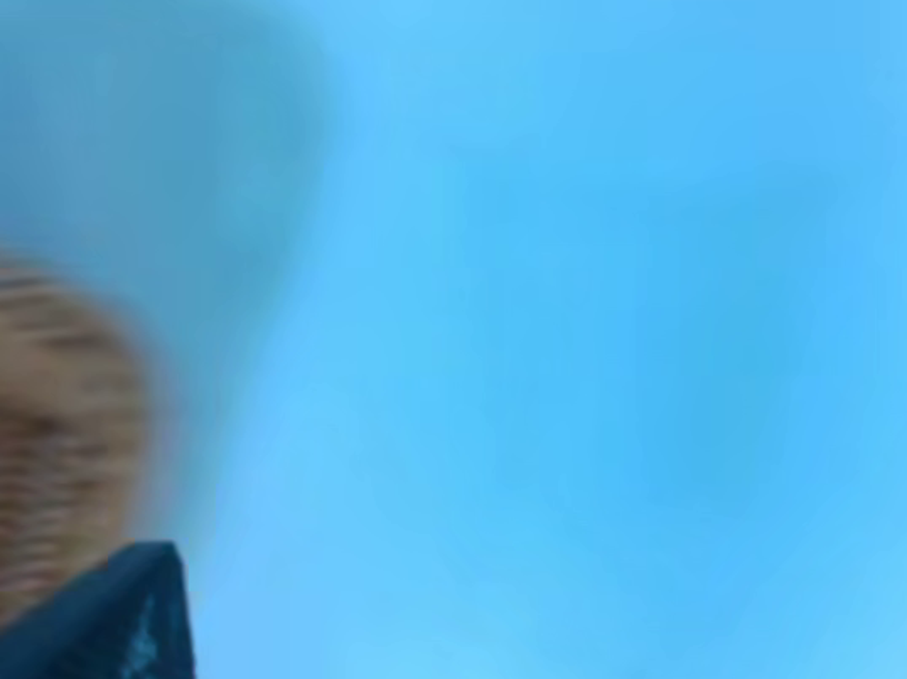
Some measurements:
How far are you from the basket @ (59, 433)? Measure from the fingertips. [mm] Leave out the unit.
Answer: 220
